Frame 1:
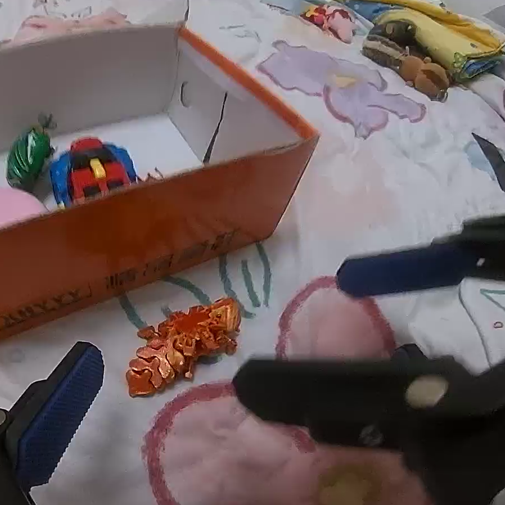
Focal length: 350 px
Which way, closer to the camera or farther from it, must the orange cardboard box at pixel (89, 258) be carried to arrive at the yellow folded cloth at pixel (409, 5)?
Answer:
farther
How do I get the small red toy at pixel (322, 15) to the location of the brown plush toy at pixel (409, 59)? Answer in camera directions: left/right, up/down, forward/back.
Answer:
right: 149 mm / down: 134 mm / back: 68 mm
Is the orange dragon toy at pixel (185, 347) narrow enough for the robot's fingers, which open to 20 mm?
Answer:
no
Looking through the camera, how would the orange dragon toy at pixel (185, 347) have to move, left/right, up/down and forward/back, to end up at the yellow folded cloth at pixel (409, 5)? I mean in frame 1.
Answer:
right: 428 mm / up: 615 mm / forward: 447 mm
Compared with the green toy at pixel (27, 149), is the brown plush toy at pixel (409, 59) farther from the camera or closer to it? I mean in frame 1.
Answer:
farther
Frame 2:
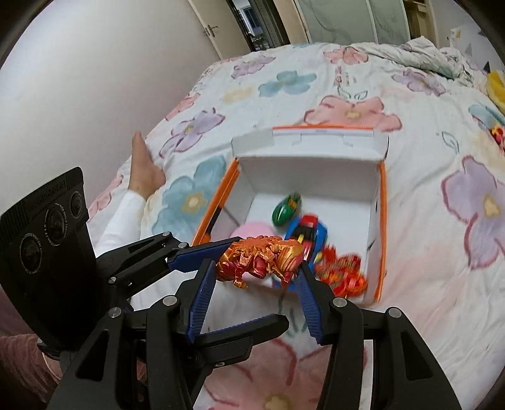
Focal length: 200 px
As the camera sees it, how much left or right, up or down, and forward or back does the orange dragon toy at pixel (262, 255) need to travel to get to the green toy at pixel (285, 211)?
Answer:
right: 40 mm / up: 28 mm / forward: 159 mm
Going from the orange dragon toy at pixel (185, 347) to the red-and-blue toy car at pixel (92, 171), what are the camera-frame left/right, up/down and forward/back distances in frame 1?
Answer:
left: 60 mm / up: 93 mm / forward: 24 mm
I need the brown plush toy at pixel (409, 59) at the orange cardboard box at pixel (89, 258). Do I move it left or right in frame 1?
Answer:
left
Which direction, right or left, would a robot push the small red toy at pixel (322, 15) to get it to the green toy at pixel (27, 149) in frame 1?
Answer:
left
